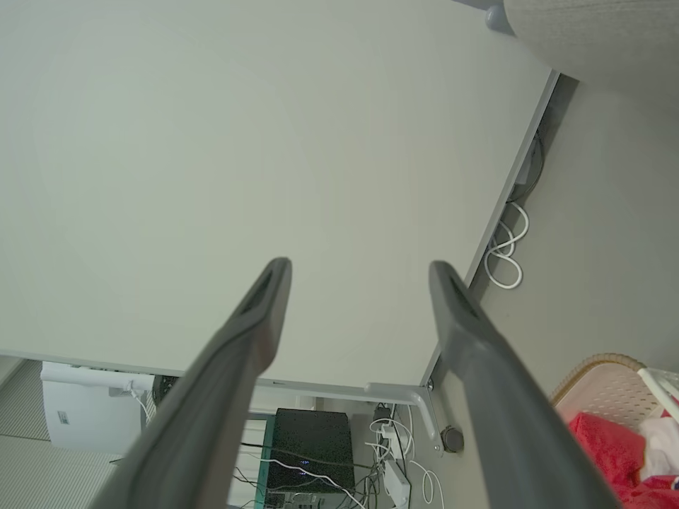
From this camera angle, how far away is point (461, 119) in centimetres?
66.7

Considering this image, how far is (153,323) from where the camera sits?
880 mm

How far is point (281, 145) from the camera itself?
0.681 meters

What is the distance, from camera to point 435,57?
0.613 meters

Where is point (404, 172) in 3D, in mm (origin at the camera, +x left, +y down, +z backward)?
(-134, -173, -715)

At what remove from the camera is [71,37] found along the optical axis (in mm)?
577

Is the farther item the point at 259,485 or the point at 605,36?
the point at 259,485

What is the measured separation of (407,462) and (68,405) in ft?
3.817

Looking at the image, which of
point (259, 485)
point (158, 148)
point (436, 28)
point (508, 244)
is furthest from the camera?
point (259, 485)

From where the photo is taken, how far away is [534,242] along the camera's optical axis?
730mm

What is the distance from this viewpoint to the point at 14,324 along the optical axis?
868 millimetres

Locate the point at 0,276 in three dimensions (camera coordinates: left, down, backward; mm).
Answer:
(769, 49, -798)

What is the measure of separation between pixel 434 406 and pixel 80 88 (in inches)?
46.76

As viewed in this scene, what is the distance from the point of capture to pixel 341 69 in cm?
61.9

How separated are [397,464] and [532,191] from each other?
3.749ft

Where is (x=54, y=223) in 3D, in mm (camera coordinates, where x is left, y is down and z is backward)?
(594, -64, -740)

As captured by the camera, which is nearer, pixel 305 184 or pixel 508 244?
pixel 305 184

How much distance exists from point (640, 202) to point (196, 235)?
2.697 ft

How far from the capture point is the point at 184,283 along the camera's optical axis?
0.826 meters

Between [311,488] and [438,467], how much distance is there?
3.365ft

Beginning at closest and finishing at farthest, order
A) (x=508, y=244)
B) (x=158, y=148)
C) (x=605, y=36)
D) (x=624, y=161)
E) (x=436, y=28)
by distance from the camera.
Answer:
(x=605, y=36) < (x=624, y=161) < (x=436, y=28) < (x=158, y=148) < (x=508, y=244)

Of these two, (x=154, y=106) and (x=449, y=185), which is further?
(x=449, y=185)

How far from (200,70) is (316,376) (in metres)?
0.798
